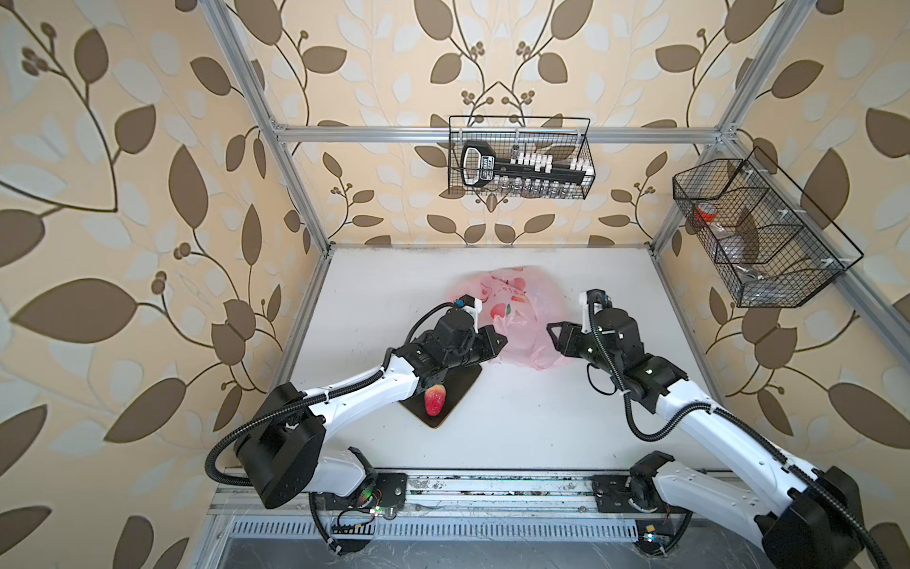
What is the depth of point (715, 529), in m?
0.709
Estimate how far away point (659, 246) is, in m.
1.231
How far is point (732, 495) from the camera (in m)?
0.516
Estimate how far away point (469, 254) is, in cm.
121.9
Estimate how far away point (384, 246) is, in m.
1.255
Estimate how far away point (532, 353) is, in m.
0.915
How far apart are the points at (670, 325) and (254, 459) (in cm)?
105.4
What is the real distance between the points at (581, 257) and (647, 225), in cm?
24.7
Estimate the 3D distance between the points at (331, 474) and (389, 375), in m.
0.181
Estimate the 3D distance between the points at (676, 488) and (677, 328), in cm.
54.7
